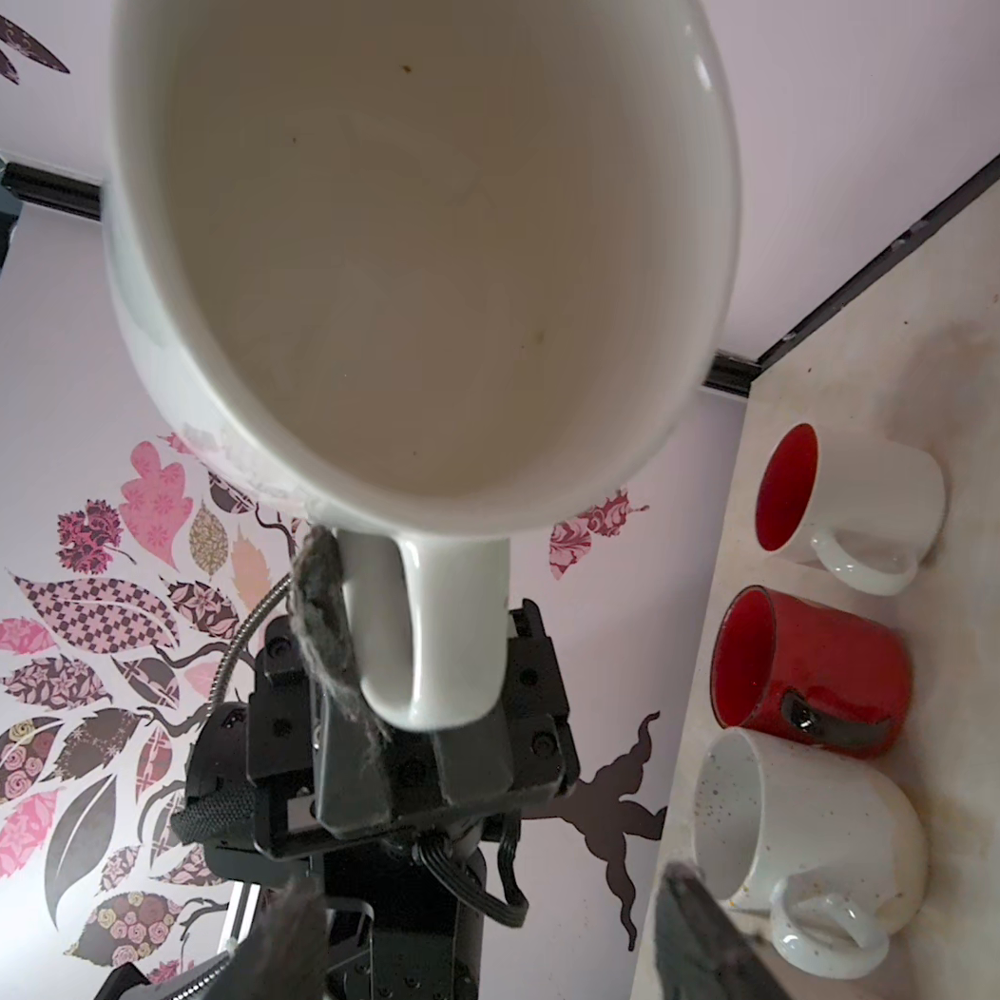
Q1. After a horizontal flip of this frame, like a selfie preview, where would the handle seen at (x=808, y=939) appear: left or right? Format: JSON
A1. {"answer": "left"}

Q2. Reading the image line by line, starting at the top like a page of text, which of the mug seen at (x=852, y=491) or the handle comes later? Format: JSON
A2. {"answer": "the handle"}

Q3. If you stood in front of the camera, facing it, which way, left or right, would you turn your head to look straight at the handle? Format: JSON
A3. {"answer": "left"}

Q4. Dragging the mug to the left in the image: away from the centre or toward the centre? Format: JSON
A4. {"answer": "toward the centre"}

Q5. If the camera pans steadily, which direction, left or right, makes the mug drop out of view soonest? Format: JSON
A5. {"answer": "left"}

